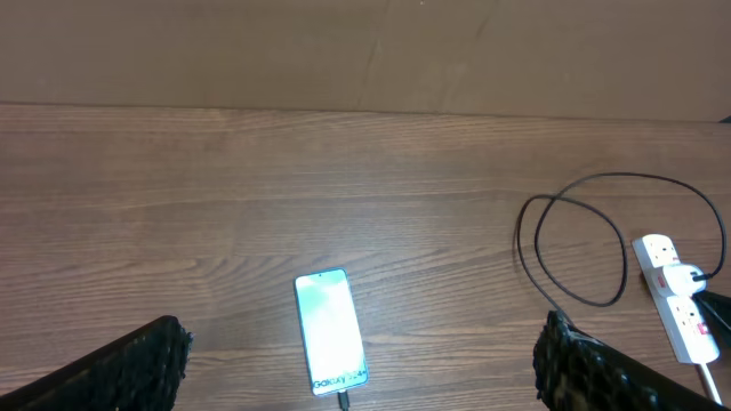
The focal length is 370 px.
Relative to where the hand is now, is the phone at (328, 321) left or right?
I'd say left.
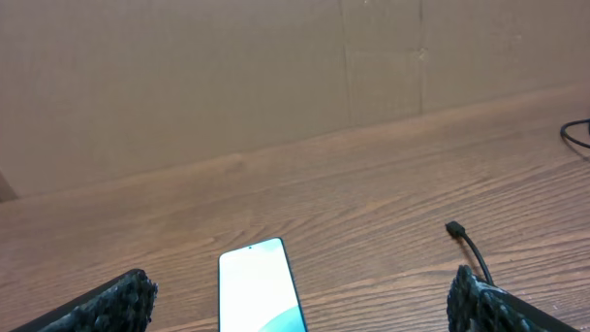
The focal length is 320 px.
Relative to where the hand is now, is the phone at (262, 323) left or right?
I'd say left.
